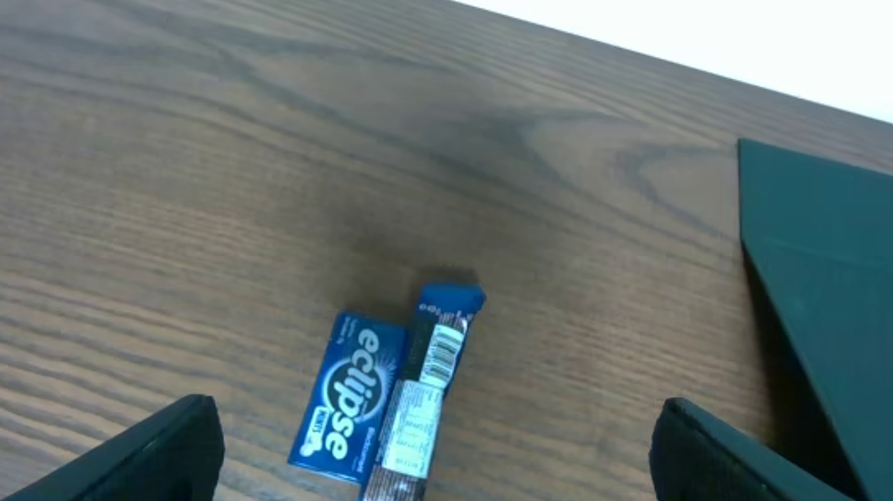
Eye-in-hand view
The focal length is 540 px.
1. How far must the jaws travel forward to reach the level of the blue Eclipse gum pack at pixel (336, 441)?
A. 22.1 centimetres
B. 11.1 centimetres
B.
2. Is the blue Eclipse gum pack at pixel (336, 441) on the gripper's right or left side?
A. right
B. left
B.
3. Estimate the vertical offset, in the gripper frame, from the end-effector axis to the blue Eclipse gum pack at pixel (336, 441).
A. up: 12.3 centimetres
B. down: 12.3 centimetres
B.
